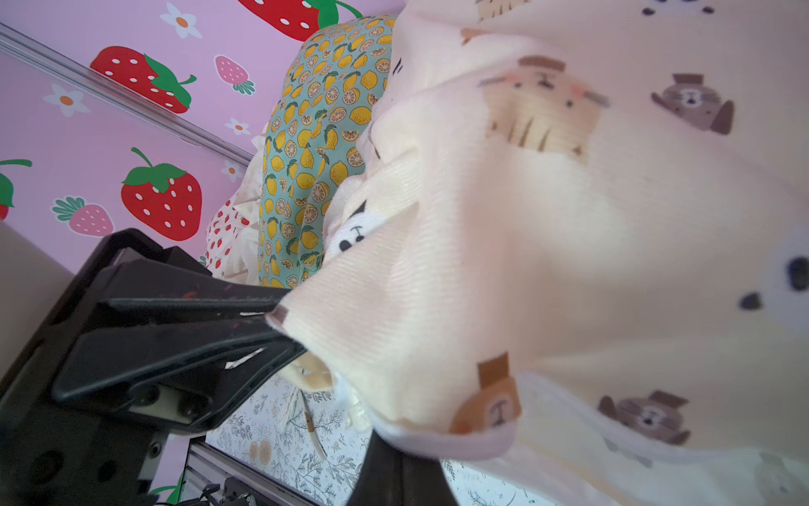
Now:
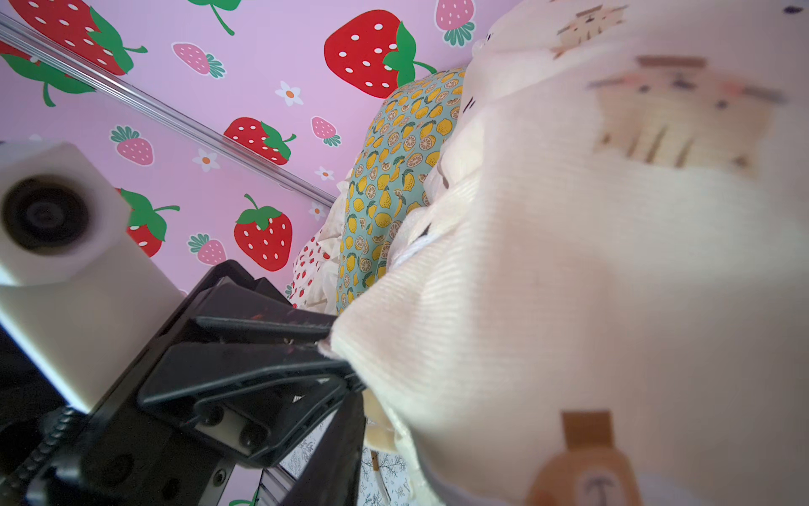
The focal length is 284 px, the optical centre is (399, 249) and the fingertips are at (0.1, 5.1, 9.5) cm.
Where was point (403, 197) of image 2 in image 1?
[326, 156]
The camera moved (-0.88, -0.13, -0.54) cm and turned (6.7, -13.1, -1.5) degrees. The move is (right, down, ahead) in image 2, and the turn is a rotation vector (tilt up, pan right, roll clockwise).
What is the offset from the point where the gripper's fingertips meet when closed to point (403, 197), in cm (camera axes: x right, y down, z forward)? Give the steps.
In image 1: (326, 156)
Lens distortion: small
Without the rotation = (326, 156) rotated by (-6.7, 13.1, 1.5) degrees = (396, 193)
Shift in x = 396 − 403 = -7 px, too small to triangulate
Depth ≈ 33.5 cm
Right of the camera ≈ 0.5 cm
Down from the camera ≈ -5.7 cm
Offset = (right, down, depth) − fingertips = (0.5, -5.7, 33.5) − (0.1, 5.1, 9.5) = (0.4, -10.8, 24.0) cm
Would closing now pinch that exact spot? no
